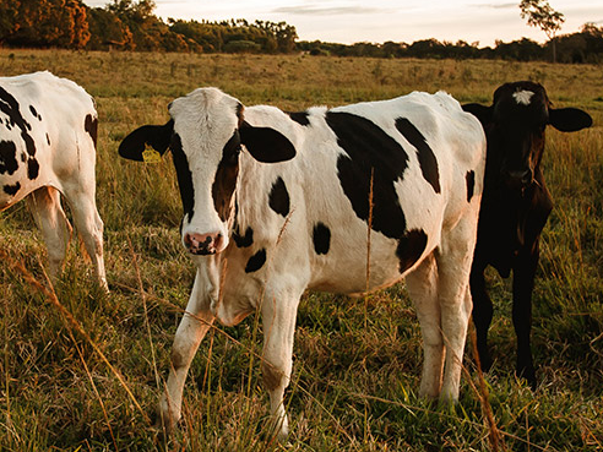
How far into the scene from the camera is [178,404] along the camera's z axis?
3.63 meters

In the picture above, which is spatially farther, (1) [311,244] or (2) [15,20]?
(2) [15,20]

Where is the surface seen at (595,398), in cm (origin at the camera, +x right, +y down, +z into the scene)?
(171, 102, 466)

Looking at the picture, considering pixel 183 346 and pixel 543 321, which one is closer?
pixel 183 346

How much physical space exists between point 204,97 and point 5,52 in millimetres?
43739

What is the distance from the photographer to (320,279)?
396 centimetres

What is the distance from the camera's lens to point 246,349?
4.35 meters

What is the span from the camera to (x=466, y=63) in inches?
1761

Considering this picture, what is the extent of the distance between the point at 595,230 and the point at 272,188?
5.35m

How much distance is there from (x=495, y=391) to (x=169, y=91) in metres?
21.4

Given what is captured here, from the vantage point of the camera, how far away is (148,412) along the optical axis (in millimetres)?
3879

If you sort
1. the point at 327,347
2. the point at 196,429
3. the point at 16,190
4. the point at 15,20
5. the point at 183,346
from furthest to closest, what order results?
the point at 15,20 > the point at 16,190 > the point at 327,347 > the point at 183,346 > the point at 196,429

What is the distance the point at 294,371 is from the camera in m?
4.65

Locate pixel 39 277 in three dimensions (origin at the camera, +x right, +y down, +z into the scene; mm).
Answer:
(-2311, 458, 6077)

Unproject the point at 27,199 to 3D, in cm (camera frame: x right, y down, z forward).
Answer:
(-298, -29, 743)

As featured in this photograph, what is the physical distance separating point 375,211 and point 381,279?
414 mm

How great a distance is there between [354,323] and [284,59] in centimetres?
4150

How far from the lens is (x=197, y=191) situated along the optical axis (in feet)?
10.7

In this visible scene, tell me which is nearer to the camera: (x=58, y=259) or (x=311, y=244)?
(x=311, y=244)

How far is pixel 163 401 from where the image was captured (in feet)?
11.6

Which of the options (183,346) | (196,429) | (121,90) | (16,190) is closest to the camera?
(196,429)

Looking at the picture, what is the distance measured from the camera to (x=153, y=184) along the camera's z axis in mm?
8939

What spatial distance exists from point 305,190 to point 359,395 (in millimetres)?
1094
